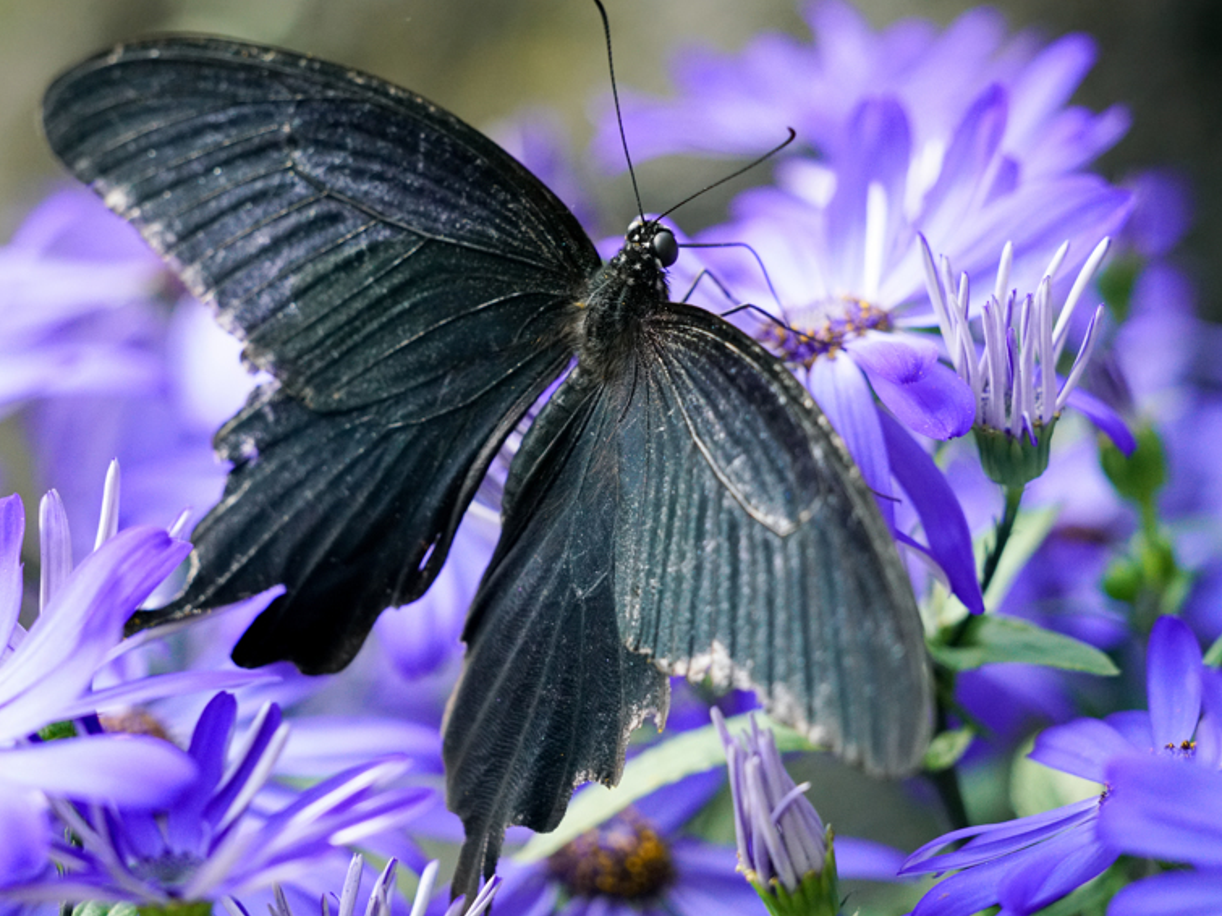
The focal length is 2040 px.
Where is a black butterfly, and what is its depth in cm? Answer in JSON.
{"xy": [434, 394], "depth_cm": 19.9}
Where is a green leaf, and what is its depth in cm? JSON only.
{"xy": [653, 779], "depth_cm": 18.9}
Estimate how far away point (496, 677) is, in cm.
18.3
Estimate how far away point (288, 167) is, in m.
0.197
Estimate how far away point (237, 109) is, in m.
0.196
